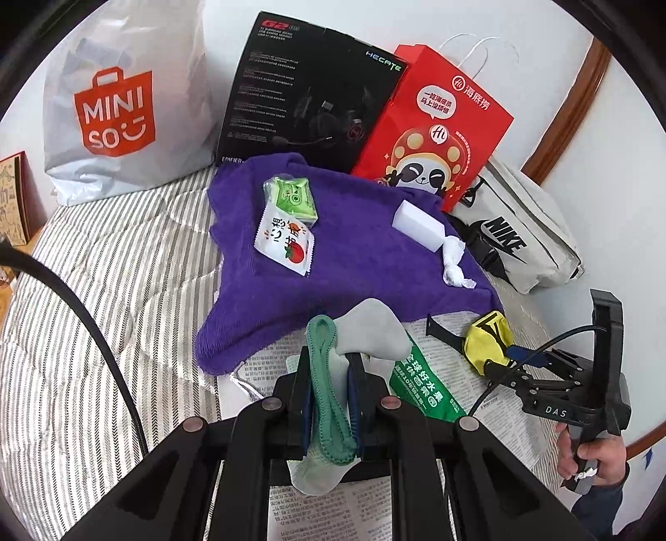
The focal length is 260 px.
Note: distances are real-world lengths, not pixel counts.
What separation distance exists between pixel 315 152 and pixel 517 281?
0.48 m

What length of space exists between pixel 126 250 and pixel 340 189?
29.3 cm

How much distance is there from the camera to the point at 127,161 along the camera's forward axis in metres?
0.19

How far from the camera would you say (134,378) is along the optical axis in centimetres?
13.5

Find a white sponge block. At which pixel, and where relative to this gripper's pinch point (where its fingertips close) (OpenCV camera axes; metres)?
[421, 225], offset (0.136, -0.129, 0.223)

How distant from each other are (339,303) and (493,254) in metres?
0.38

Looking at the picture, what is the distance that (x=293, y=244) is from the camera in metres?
0.24

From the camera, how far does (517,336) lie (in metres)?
0.35

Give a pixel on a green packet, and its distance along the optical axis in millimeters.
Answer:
(421,387), 209 millimeters

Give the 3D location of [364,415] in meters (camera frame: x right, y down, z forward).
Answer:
(0.011, 0.039, 0.071)

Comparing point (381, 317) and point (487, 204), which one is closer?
point (381, 317)

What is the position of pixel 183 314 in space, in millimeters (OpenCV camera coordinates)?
(-117, 20, 181)

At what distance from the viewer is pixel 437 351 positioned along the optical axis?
255 mm

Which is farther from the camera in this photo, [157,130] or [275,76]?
[275,76]

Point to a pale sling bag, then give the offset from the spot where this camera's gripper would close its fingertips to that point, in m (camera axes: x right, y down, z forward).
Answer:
(525, 233), offset (0.390, -0.145, 0.260)

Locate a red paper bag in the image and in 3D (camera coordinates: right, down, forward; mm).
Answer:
(433,129), at (165, -254, 324)

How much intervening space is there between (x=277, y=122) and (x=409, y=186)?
242 mm

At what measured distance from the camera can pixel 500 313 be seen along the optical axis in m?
0.29

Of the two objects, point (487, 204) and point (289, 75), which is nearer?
point (289, 75)

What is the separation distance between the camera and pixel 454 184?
41.4cm

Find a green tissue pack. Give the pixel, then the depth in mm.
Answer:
(291, 200), 266 mm

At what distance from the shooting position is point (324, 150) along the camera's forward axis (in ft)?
1.11

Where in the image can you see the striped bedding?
[104,291]
